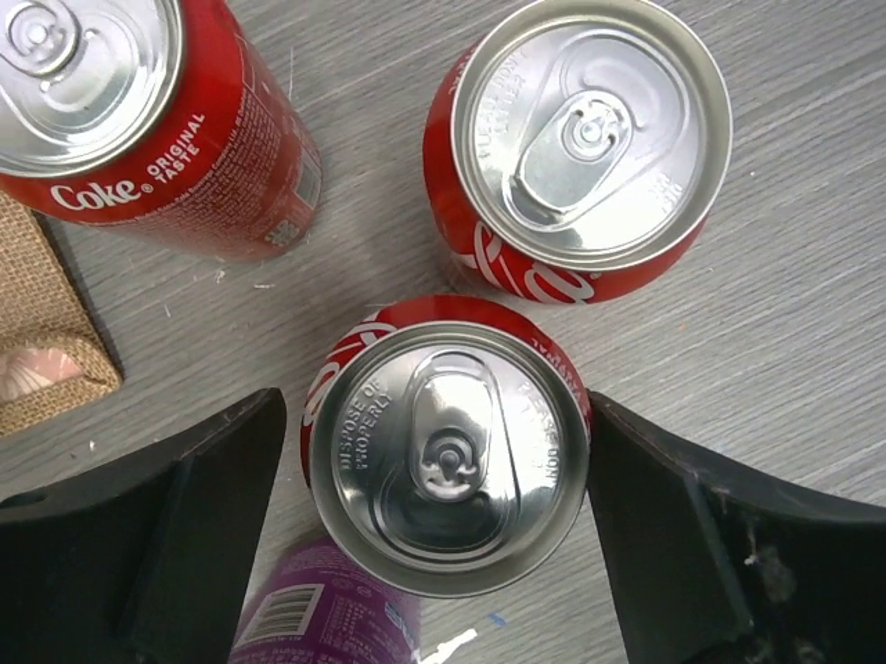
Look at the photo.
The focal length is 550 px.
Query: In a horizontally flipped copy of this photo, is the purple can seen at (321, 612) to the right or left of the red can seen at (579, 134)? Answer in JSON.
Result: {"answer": "right"}
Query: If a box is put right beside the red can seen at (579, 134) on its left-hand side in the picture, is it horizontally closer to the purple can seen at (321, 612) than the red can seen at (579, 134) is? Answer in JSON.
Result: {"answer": "yes"}
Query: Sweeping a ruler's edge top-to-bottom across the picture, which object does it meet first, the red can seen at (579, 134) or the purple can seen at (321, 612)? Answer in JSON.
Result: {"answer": "the red can"}
